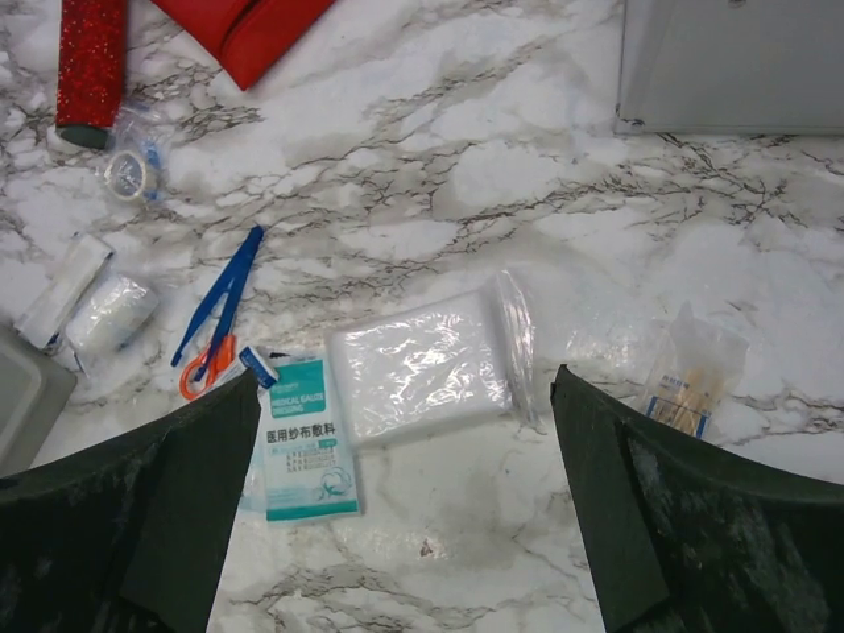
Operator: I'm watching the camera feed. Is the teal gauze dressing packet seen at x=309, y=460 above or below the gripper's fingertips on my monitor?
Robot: The teal gauze dressing packet seen at x=309, y=460 appears below the gripper's fingertips in the image.
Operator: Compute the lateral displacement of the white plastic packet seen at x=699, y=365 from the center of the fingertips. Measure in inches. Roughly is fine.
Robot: Looks like 6in to the right.
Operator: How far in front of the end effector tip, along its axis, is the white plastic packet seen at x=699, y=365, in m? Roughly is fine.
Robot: Looks like 0.08m.
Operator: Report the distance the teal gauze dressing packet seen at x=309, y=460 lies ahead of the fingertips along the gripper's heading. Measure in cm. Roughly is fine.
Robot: 5cm in the pointing direction.
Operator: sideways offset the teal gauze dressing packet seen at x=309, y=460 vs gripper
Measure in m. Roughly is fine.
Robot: Probably 0.06m to the left.
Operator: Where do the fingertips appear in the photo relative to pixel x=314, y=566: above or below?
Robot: The fingertips appear above pixel x=314, y=566 in the photo.
